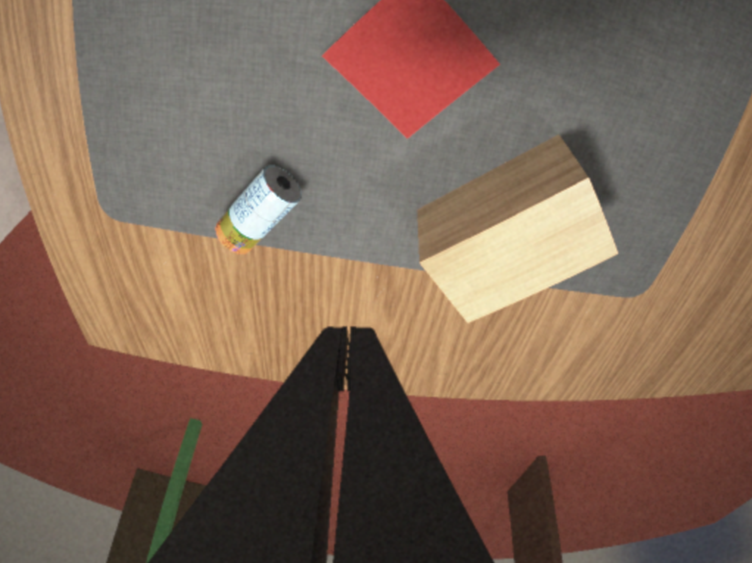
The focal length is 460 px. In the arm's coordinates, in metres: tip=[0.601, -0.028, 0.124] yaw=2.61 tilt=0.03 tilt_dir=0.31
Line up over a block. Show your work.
Block: at (514, 231)
Spot straight below the gripper: (377, 107)
Gap right in the image ≈ 0.066 m
Gap up in the image ≈ -0.043 m
Image right, in the arm's axes = (cos(yaw), sin(yaw)) = (cos(2.61), sin(2.61)) = (-0.862, 0.507)
Image up, in the arm's axes = (-sin(yaw), cos(yaw)) = (-0.507, -0.862)
Move = gap right · image right + gap up · image up = 0.066 · (-0.862, 0.507) + (-0.043) · (-0.507, -0.862) = (-0.035, 0.071) m
Target = tip + move = (0.601, -0.028) + (-0.035, 0.071) = (0.566, 0.043) m
Distance to move = √((-0.035)² + 0.071²) = 0.079 m
Lined up already (within 0.02 m)? 0.079 ≥ 0.02, so no
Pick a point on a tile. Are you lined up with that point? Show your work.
Tile: at (411, 55)
Spot straight below the gripper: (377, 107)
Gap right in the image ≈ 0.017 m
Gap up in the image ≈ 0.028 m
Image right, in the arm's axes = (cos(yaw), sin(yaw)) = (cos(2.61), sin(2.61)) = (-0.862, 0.507)
Image up, in the arm's axes = (-sin(yaw), cos(yaw)) = (-0.507, -0.862)
Move = gap right · image right + gap up · image up = 0.017 · (-0.862, 0.507) + 0.028 · (-0.507, -0.862) = (-0.029, -0.016) m
Target = tip + move = (0.601, -0.028) + (-0.029, -0.016) = (0.572, -0.044) m
Distance to move = √((-0.029)² + (-0.016)²) = 0.033 m
Lined up (within 0.02 m)? 0.033 ≥ 0.02, so no
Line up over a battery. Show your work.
Battery: at (258, 209)
Spot straight below the gripper: (377, 107)
Gap right in the image ≈ -0.063 m
Gap up in the image ≈ -0.045 m
Image right, in the arm's axes = (cos(yaw), sin(yaw)) = (cos(2.61), sin(2.61)) = (-0.862, 0.507)
Image up, in the arm's axes = (-sin(yaw), cos(yaw)) = (-0.507, -0.862)
Move = gap right · image right + gap up · image up = -0.063 · (-0.862, 0.507) + (-0.045) · (-0.507, -0.862) = (0.077, 0.007) m
Target = tip + move = (0.601, -0.028) + (0.077, 0.007) = (0.678, -0.021) m
Distance to move = √(0.077² + 0.007²) = 0.077 m
Lined up already (within 0.02 m)? 0.077 ≥ 0.02, so no
